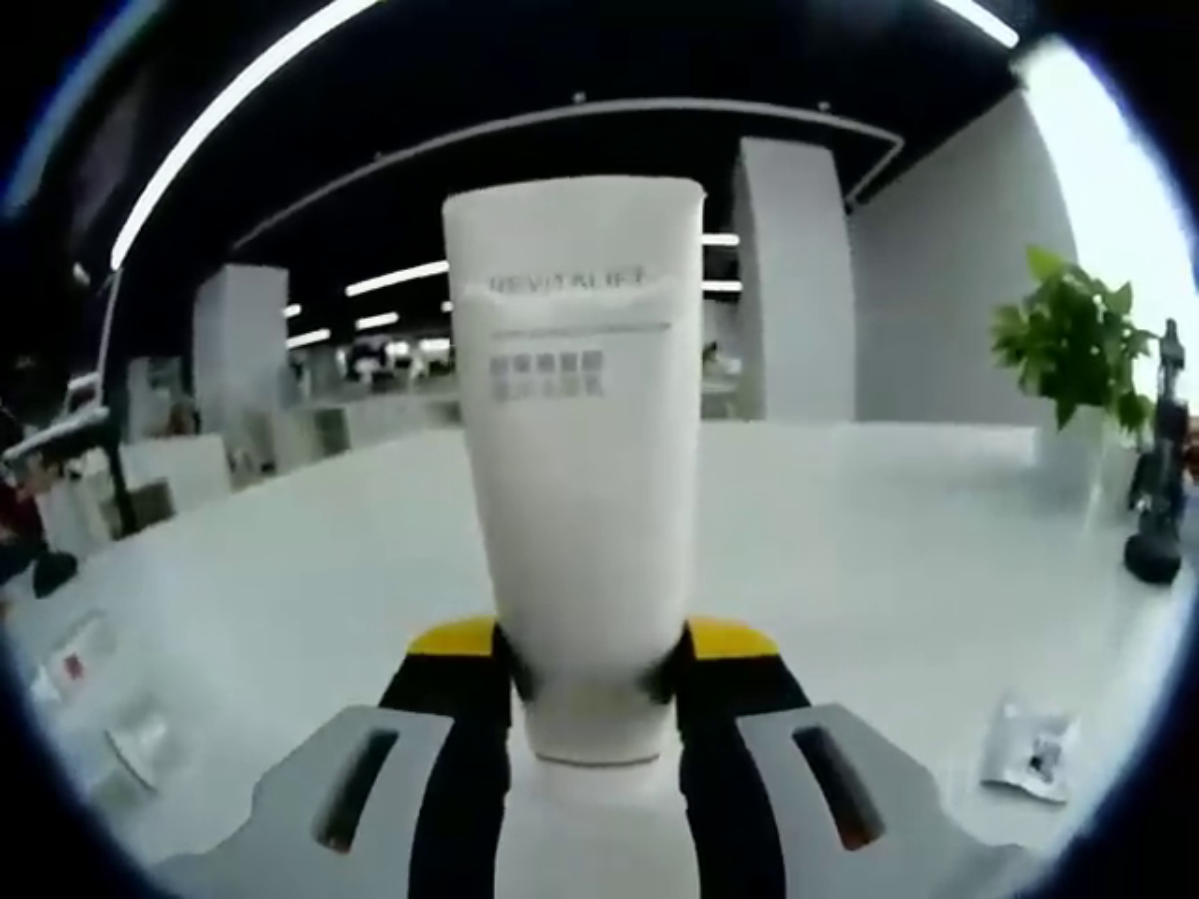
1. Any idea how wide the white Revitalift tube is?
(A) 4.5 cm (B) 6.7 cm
A
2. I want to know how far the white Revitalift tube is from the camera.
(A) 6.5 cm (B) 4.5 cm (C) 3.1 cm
A
